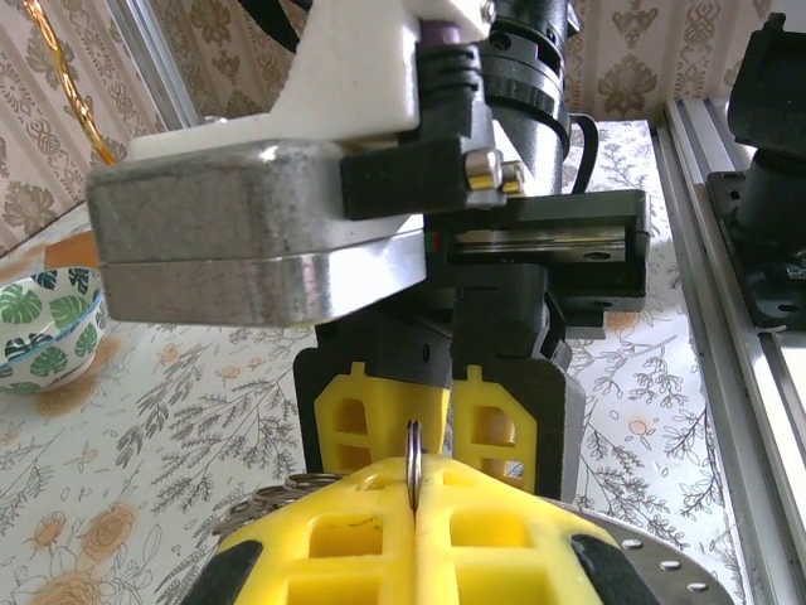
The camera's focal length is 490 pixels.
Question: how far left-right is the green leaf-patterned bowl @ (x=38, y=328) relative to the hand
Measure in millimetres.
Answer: The arm's lateral step to align the jaws with the green leaf-patterned bowl @ (x=38, y=328) is 310 mm to the left.

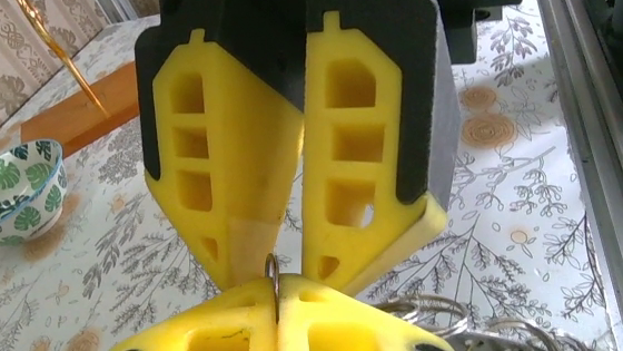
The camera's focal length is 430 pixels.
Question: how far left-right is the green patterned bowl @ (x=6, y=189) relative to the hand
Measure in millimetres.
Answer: The arm's lateral step to align the jaws with the green patterned bowl @ (x=6, y=189) is 278 mm to the left.

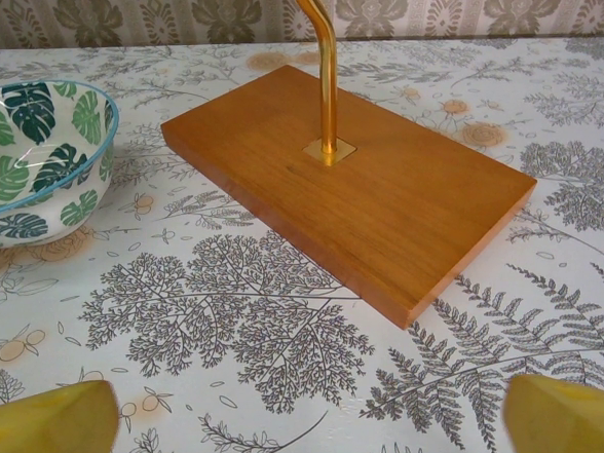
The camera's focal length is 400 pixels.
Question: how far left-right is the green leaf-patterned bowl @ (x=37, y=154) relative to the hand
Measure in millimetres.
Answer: The arm's lateral step to align the jaws with the green leaf-patterned bowl @ (x=37, y=154) is 174 mm to the left.

